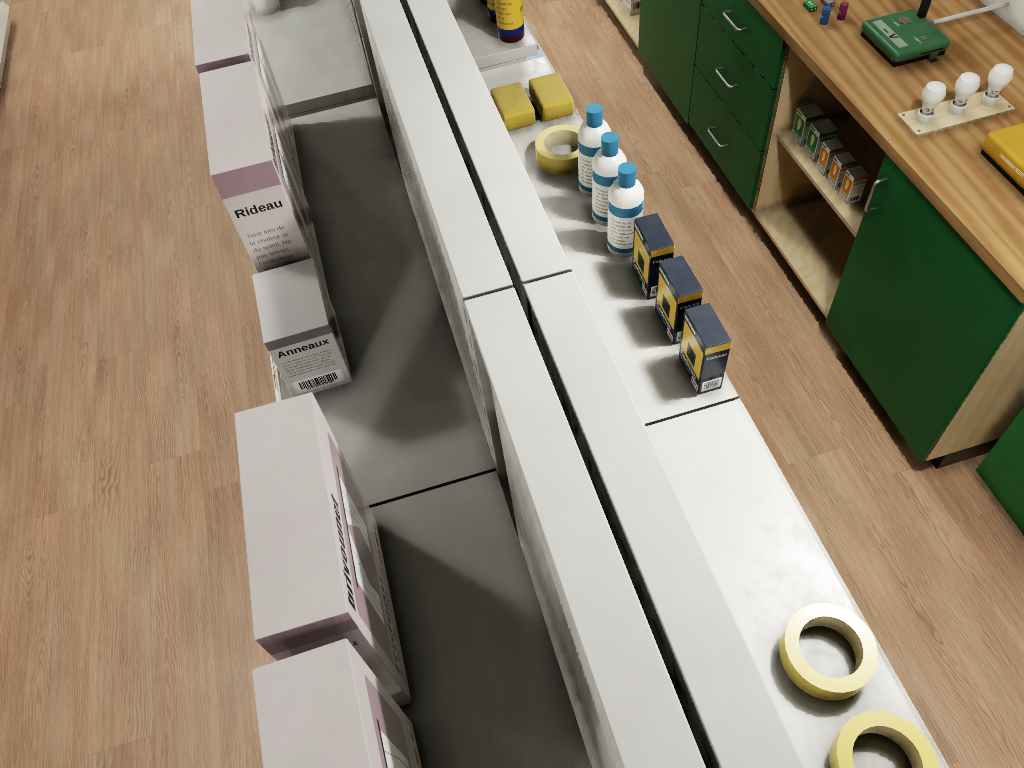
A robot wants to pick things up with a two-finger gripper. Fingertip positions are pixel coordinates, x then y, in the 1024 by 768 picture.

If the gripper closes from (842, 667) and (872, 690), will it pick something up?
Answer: Yes

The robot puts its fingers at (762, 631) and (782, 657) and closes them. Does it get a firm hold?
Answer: No

